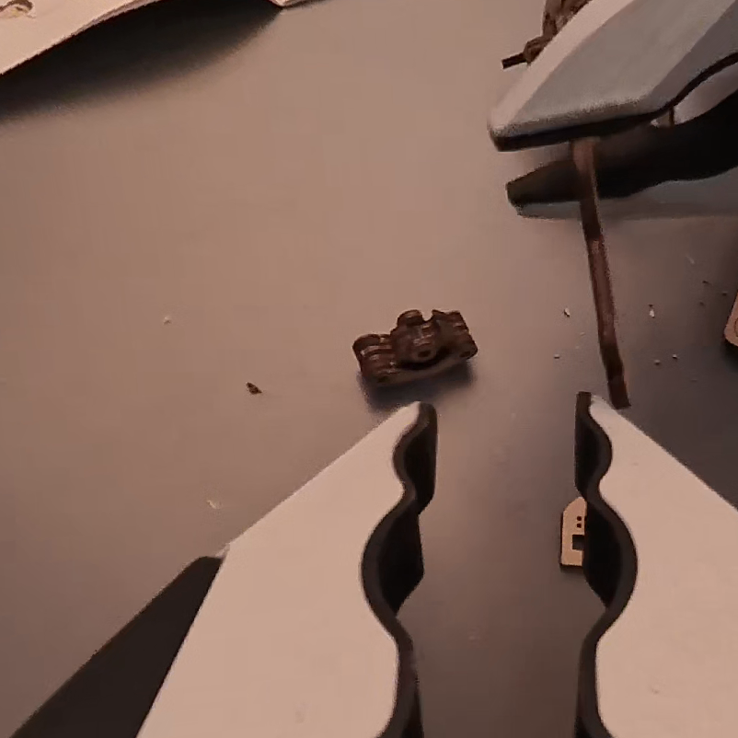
point (86, 533) camera distance (centimeters) ... 19.0
point (392, 454) depth estimate (centimeters) ... 11.6
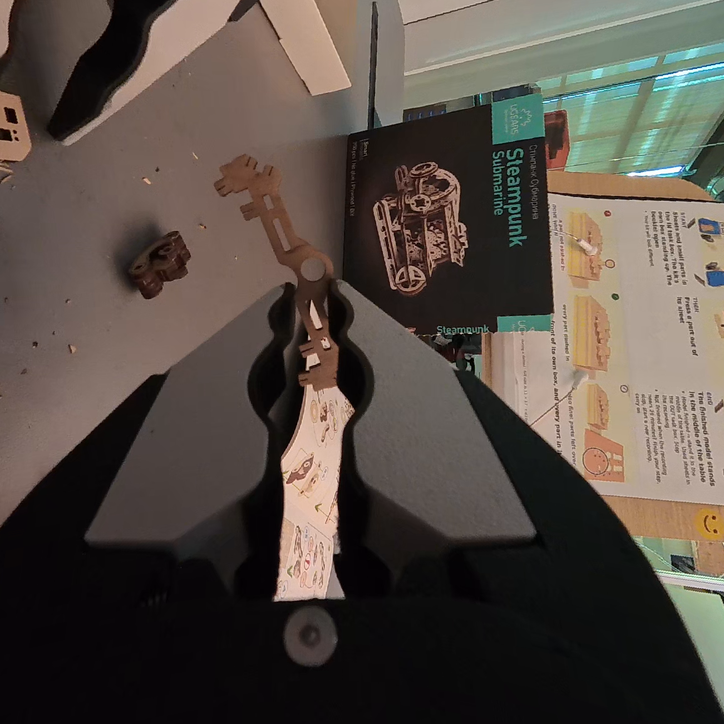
point (453, 206) camera distance (centimeters) ... 38.1
point (707, 631) depth estimate (centimeters) ... 376.4
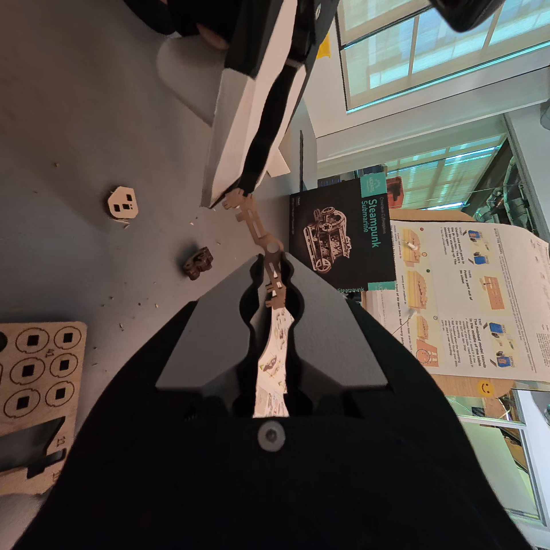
point (525, 137) camera distance (centimeters) ... 247.0
point (519, 85) depth estimate (centimeters) ... 249.8
